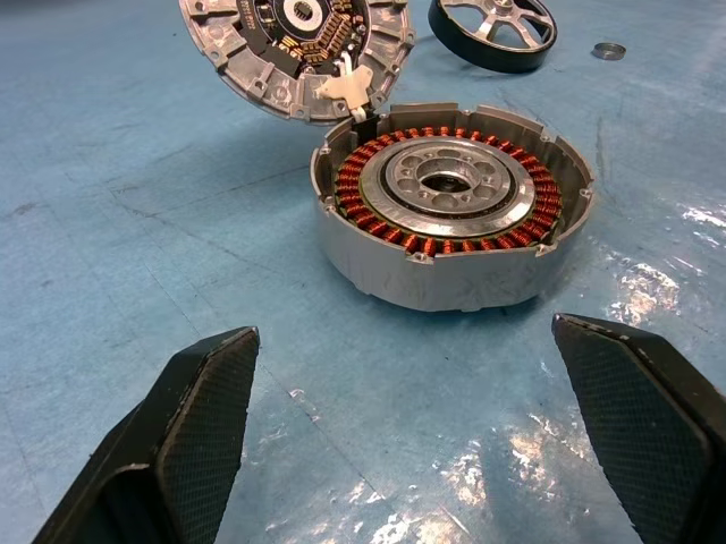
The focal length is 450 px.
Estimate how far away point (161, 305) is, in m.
0.15
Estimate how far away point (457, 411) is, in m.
0.12
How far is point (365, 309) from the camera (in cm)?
15.0
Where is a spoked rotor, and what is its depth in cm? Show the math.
Position in the image: (492, 24)
Edges: (437, 36), (556, 36)
Apparent size = 556 − 437 = 119 px
Physical size ≈ 7.9 cm
Distance = focal length × physical size / apparent size = 450 × 7.9 / 119 = 29.9 cm
